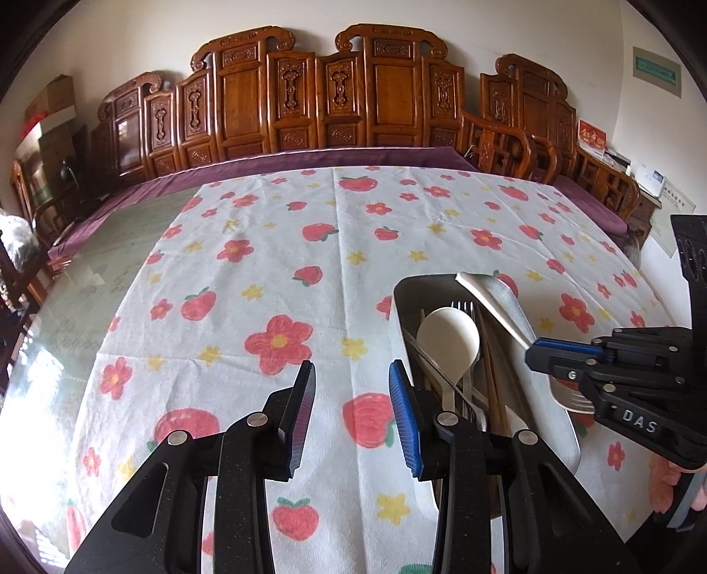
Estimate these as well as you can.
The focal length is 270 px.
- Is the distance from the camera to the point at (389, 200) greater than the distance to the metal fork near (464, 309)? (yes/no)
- yes
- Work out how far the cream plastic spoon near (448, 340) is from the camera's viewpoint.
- approximately 22.1 cm
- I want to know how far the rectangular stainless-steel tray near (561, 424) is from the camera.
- approximately 17.5 cm
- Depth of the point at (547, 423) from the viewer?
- approximately 17.9 cm
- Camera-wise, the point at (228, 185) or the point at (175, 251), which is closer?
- the point at (175, 251)
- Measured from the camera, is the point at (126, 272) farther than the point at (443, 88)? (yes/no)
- no
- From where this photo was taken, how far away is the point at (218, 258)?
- approximately 35.7 cm
